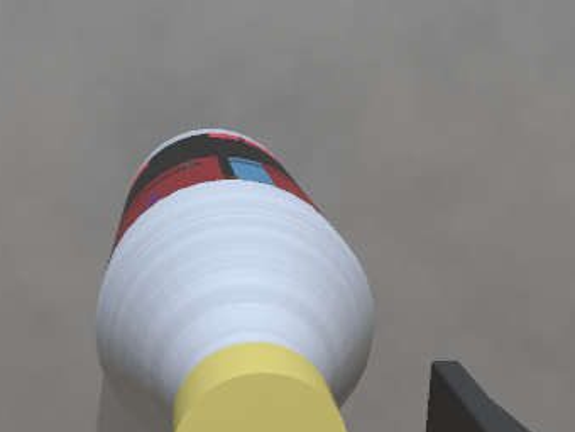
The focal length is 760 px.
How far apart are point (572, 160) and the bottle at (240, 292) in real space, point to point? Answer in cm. 21.1 centimetres
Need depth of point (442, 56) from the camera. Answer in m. 0.301 metres
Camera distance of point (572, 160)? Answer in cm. 31.9 centimetres
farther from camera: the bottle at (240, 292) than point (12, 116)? nope
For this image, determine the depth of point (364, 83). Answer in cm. 29.9 centimetres
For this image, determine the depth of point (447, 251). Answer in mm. 320 millimetres
